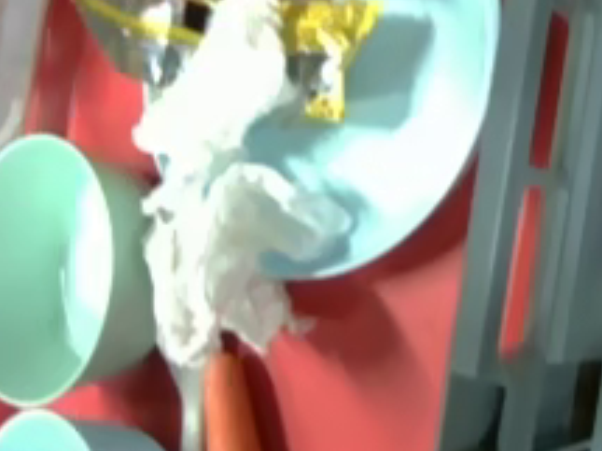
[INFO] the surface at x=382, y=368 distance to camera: 369mm
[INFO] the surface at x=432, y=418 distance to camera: 352mm
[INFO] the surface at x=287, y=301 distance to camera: 383mm
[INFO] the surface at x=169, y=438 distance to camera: 444mm
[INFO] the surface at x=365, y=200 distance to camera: 371mm
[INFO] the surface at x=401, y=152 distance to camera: 360mm
